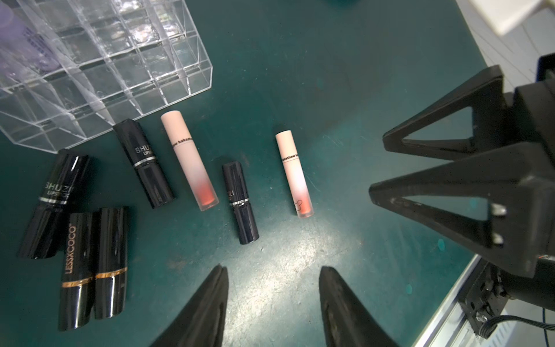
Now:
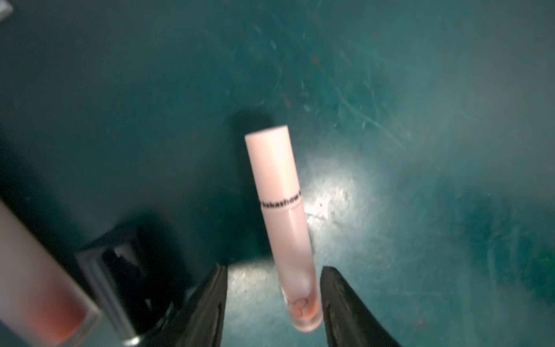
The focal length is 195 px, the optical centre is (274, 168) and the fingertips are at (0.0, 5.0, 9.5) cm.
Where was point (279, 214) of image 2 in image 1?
[288, 162]
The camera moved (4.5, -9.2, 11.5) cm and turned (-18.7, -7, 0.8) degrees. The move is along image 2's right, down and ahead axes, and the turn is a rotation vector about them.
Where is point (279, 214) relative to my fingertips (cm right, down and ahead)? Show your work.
Same point in image 1: (288, 162)
Lens distortion: small
Corrected for the turn = (288, 162) rotated by (18.7, 7, -0.8) degrees = (314, 94)
Parallax in y = 94 - 214 = -120 px
Pixels from centre = 94 - 168 = -74 px
Depth = (focal length * move down - pixels from centre * move ahead) / parallax = (195 * (-9.2) - (-74) * 11.5) / (-120) = (-1794 - (-851)) / (-120) = -943 / (-120) = 7.9 cm
Right of the camera = (x - centre x) * depth / focal length = (279 - 274) * 7.9 / 195 = 0.2 cm
Down from the camera = (y - centre y) * depth / focal length = (214 - 168) * 7.9 / 195 = 1.9 cm
Offset = (right, down, depth) - fingertips = (0.2, 1.9, 7.9) - (0.0, 5.0, 9.5) = (0.2, -3.1, -1.6) cm
Is that point where the fingertips would close? no
